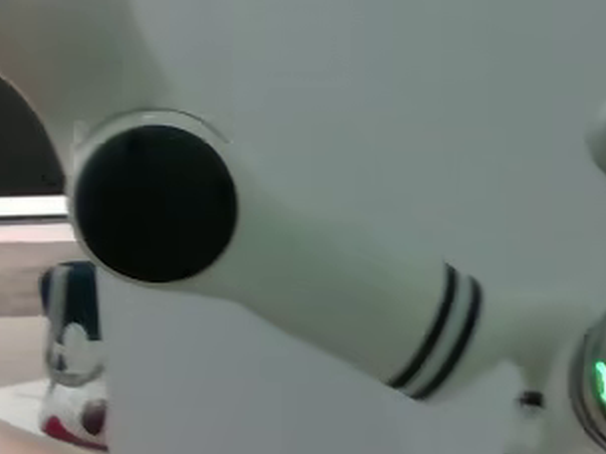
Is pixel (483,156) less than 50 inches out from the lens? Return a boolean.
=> true
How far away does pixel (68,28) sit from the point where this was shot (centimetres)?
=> That's 47.1 centimetres.
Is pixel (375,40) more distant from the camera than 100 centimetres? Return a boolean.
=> false
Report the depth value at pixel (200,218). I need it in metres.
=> 0.471 metres, roughly.
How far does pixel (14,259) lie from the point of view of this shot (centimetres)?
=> Roughly 400.1 centimetres from the viewpoint.
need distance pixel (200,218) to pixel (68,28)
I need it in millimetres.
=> They're about 88 millimetres apart.
